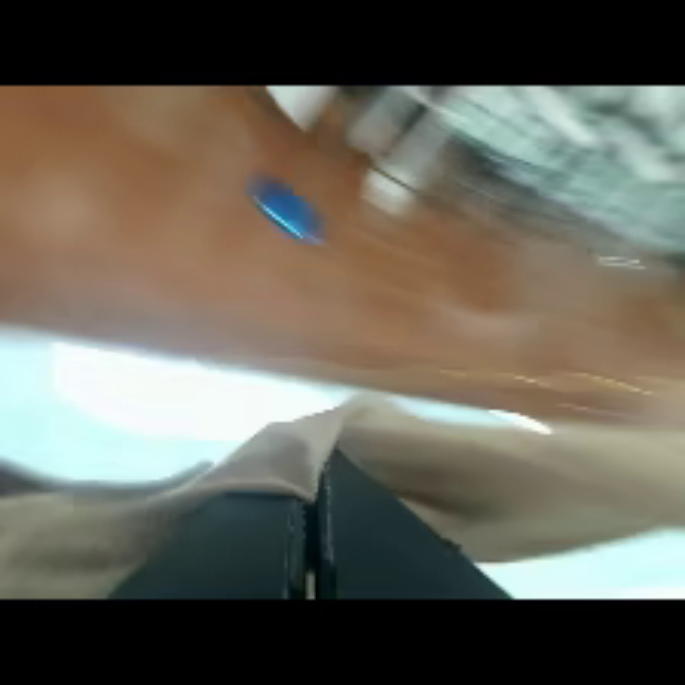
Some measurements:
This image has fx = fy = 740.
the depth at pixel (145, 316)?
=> 0.799 meters
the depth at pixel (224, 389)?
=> 0.805 meters
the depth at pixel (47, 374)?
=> 0.676 meters
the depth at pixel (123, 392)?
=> 0.718 meters
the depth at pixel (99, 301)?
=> 0.771 meters
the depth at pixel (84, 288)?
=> 0.769 meters
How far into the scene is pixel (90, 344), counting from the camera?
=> 0.730 meters
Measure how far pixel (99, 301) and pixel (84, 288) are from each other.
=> 0.020 meters
